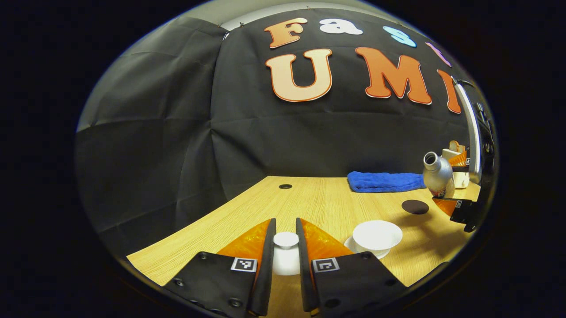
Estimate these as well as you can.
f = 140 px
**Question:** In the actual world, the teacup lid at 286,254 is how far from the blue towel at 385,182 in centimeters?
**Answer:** 54.2 cm

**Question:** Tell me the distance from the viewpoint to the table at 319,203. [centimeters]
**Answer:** 43.1 cm

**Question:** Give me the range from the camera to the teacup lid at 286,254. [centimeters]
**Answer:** 8.5 cm

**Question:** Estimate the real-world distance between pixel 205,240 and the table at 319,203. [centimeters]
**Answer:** 35.4 cm

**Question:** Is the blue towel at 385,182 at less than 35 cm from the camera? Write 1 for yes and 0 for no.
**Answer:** 0

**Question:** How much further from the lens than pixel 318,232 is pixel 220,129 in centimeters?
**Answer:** 57.0 cm

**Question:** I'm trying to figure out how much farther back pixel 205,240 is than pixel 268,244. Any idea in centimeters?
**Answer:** 14.6 cm

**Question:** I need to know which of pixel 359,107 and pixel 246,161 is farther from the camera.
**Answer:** Pixel 246,161

